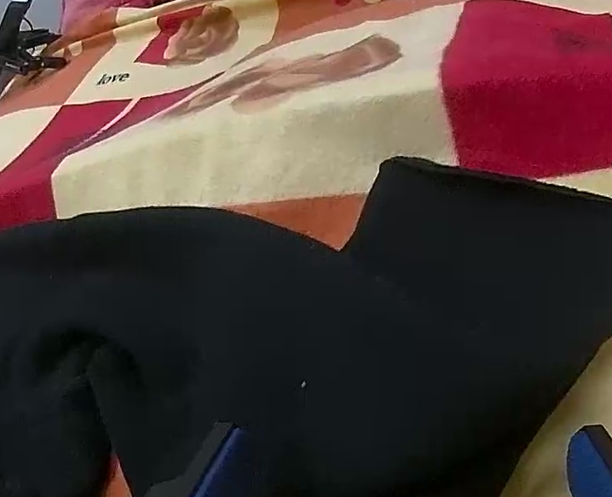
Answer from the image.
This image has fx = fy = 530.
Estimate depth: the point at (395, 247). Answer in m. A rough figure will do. 0.19 meters
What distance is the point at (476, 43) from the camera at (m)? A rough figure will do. 0.28 meters
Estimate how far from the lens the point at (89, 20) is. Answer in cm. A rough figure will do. 76 centimeters
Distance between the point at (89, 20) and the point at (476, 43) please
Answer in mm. 716 millimeters
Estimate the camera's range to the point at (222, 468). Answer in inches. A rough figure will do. 4 inches
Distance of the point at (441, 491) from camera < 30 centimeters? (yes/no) yes
